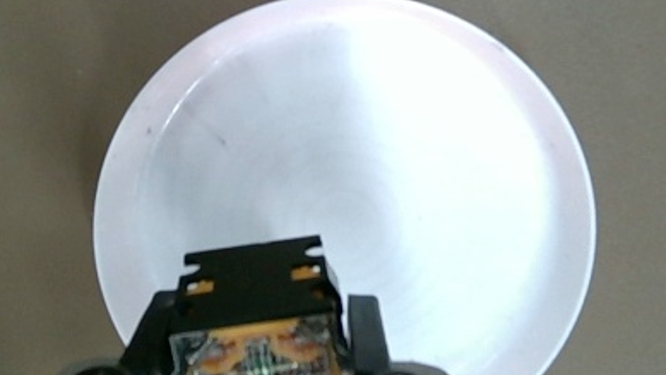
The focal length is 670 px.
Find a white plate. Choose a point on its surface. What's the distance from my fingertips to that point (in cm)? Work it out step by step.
Where the fingertips would meet: pixel (270, 334), depth ≈ 16.4 cm
White plate: pixel (365, 120), depth ≈ 25.0 cm
Forward = object depth − fingertip depth = 25.0 − 16.4 = 8.6 cm
Right of the fingertips ≈ 3.0 cm
Down from the fingertips ≈ -4.9 cm
Total distance = √(forward² + right² + down²) = √(8.6² + 3.0² + (-4.9)²) = 10.3 cm
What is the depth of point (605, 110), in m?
0.253
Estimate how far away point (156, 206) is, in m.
0.256
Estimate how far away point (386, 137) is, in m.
0.251
